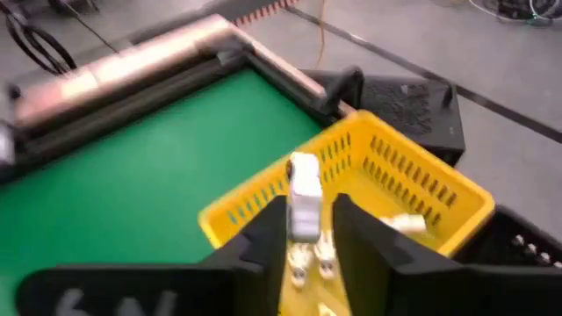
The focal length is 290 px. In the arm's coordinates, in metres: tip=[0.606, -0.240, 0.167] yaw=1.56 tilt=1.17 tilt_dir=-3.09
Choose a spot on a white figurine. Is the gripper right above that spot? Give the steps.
White figurine: pixel (305, 195)
Where the gripper would land: (309, 207)
Offset right in the picture ≈ -0.001 m
Offset up in the picture ≈ -0.004 m
Picture right, in the arm's axes = (cos(yaw), sin(yaw)) = (cos(1.56), sin(1.56)) = (0.011, 1.000)
Picture up, in the arm's axes = (-sin(yaw), cos(yaw)) = (-1.000, 0.011)
Move = offset right × picture right + offset up × picture up = -0.001 × (0.011, 1.000) + (-0.004) × (-1.000, 0.011) = (0.004, -0.001) m
Goal = tip + move = (0.606, -0.240) + (0.004, -0.001) = (0.610, -0.241) m
Length of the move = √(0.004² + (-0.001)²) = 0.004 m
Lined up (within 0.02 m)? 0.004 < 0.02, so yes
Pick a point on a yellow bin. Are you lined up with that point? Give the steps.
Yellow bin: pixel (413, 188)
Where the gripper would land: (309, 207)
Offset right in the picture ≈ 0.077 m
Offset up in the picture ≈ 0.078 m
Picture right, in the arm's axes = (cos(yaw), sin(yaw)) = (cos(1.56), sin(1.56)) = (0.011, 1.000)
Picture up, in the arm's axes = (-sin(yaw), cos(yaw)) = (-1.000, 0.011)
Move = offset right × picture right + offset up × picture up = 0.077 × (0.011, 1.000) + 0.078 × (-1.000, 0.011) = (-0.077, 0.078) m
Goal = tip + move = (0.606, -0.240) + (-0.077, 0.078) = (0.529, -0.162) m
Length of the move = √((-0.077)² + 0.078²) = 0.110 m
Lined up (within 0.02 m)? 0.110 ≥ 0.02, so no
